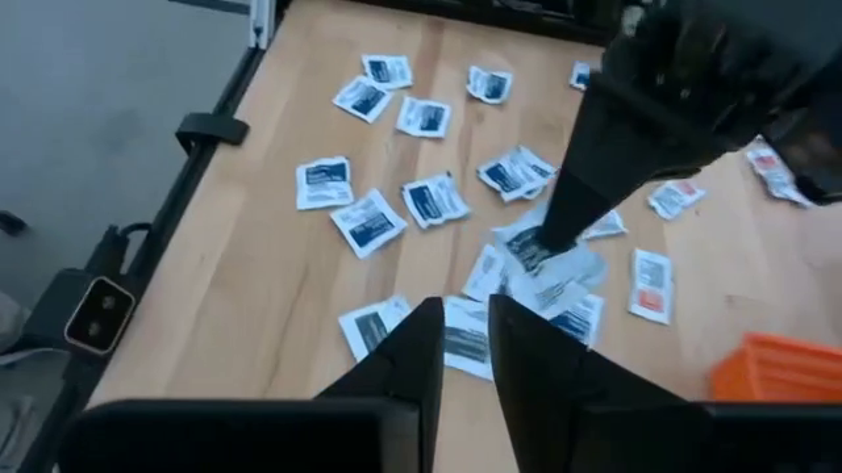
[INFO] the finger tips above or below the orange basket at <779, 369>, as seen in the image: above
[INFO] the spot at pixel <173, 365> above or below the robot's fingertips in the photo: below
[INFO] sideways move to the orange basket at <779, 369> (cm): right by 25.4
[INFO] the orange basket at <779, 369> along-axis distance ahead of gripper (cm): 16.1
